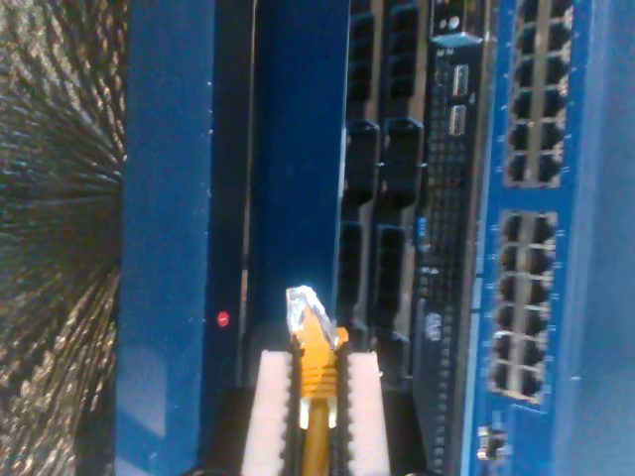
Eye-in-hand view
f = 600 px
1. How much farther from the viewer is the small red light at (221,320) than the rack equipment at (376,198)?
It's 12.1 centimetres farther away.
2. How much farther from the viewer is the spot at pixel (278,265) than the blue network switch at (527,248)?
It's 12.5 centimetres farther away.
3. How much farther from the viewer is the spot at pixel (396,195) than the spot at pixel (588,54)?
It's 5.5 centimetres farther away.
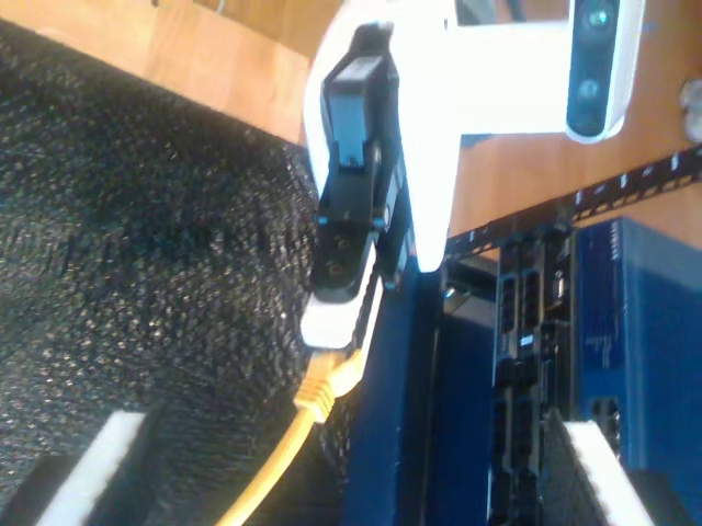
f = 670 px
4. How much farther from the viewer is the spot at pixel (202,91) than the spot at pixel (68,422)?
It's 20.9 centimetres farther away.
5. How much farther from the viewer is the spot at pixel (395,492) than the spot at pixel (529,373)?
It's 9.7 centimetres farther away.
